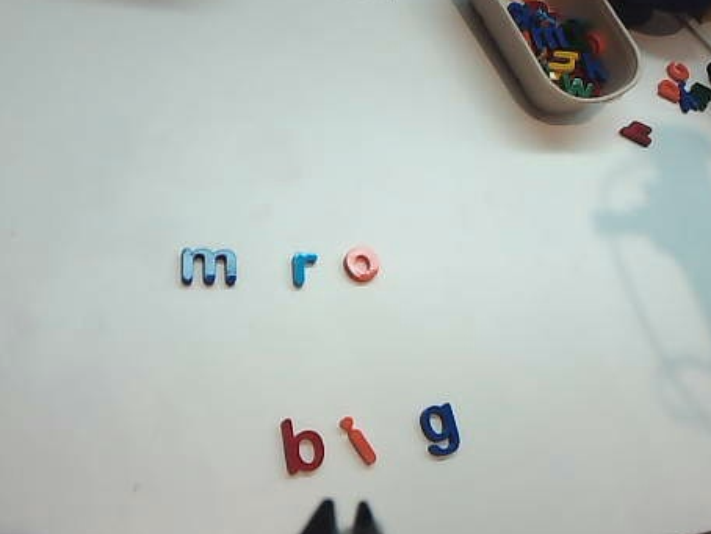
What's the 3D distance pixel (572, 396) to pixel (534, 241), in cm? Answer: approx. 12.6 centimetres
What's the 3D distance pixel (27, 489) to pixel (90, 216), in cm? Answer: approx. 16.3 centimetres
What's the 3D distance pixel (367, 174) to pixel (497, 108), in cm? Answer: approx. 15.2 centimetres
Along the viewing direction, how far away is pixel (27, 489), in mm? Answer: approx. 388 millimetres
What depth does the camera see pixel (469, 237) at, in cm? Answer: approx. 54.3 centimetres
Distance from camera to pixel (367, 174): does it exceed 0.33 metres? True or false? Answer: true
